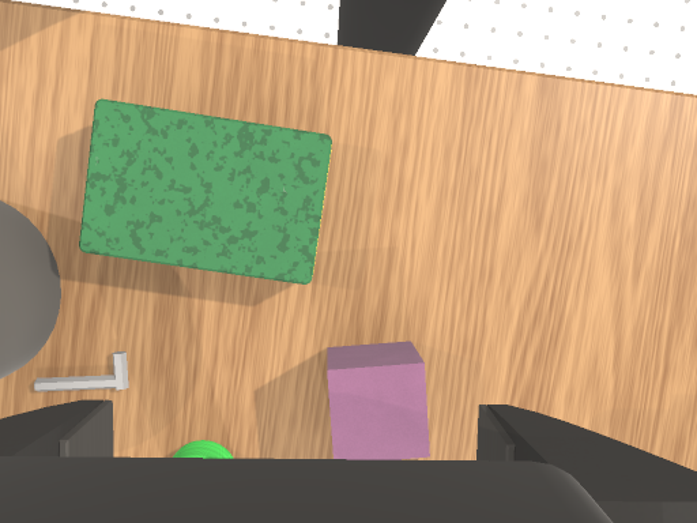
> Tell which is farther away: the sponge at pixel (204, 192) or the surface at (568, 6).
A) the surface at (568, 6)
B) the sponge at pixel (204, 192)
A
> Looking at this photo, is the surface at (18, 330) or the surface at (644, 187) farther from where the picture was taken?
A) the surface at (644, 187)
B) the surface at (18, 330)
A
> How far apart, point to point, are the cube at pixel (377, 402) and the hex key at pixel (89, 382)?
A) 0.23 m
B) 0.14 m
B
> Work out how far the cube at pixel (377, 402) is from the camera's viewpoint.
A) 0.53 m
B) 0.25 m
B
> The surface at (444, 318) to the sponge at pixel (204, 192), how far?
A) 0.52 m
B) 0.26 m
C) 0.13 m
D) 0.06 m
C
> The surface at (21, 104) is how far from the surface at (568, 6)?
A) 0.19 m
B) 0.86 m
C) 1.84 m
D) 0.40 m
B
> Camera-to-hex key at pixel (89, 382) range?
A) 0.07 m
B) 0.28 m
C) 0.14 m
B
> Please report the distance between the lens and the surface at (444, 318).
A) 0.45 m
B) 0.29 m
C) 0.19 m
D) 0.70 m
B
